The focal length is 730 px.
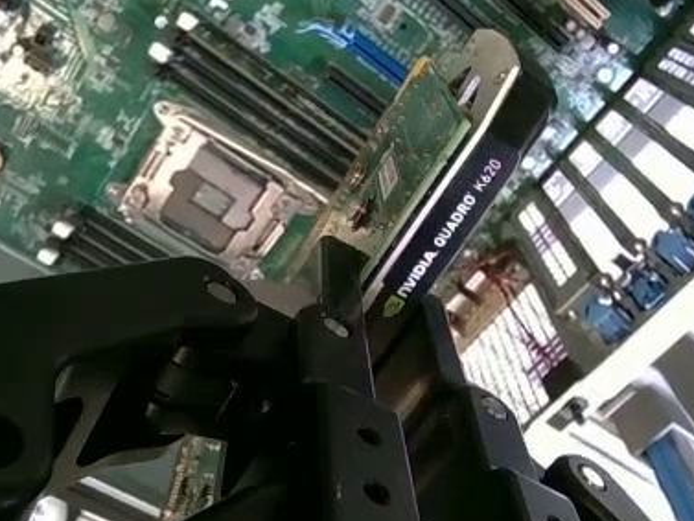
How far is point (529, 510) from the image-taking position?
0.285 feet

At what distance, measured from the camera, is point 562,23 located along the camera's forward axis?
374 millimetres

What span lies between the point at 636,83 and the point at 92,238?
1.007ft

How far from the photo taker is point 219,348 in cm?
10.4

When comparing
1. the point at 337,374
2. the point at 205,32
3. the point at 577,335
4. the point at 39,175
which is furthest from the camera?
the point at 39,175

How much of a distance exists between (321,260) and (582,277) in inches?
8.69

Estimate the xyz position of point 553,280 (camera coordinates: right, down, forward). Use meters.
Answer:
(0.097, 0.010, 0.344)

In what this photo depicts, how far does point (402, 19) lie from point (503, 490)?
319mm

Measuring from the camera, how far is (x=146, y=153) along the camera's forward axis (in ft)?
1.309

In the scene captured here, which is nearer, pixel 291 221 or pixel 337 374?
pixel 337 374

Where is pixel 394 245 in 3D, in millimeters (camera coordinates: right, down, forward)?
(9, -2, 134)

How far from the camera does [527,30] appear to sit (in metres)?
0.377

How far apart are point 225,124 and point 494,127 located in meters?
0.284

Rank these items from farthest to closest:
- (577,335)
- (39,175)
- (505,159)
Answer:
(39,175)
(577,335)
(505,159)

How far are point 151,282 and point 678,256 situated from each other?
0.253 metres

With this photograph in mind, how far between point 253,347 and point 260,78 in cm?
29.5

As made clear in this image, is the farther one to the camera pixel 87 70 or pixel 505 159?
pixel 87 70

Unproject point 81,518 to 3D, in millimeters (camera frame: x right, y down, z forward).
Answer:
(-205, 199, 545)

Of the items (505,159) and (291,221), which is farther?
(291,221)

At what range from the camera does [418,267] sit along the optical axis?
0.444 feet

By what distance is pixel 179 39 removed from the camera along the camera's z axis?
364 mm

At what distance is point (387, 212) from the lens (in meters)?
0.142

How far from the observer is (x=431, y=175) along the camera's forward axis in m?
0.132
